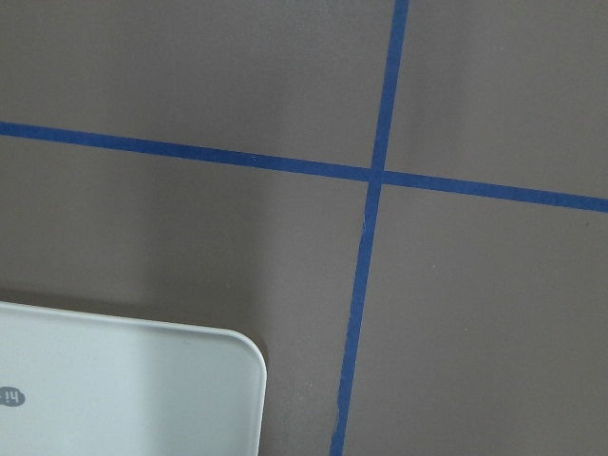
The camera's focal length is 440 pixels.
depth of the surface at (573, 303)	34.0 centimetres.
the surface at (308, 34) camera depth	32.4 centimetres.
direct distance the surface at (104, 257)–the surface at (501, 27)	34.5 centimetres.
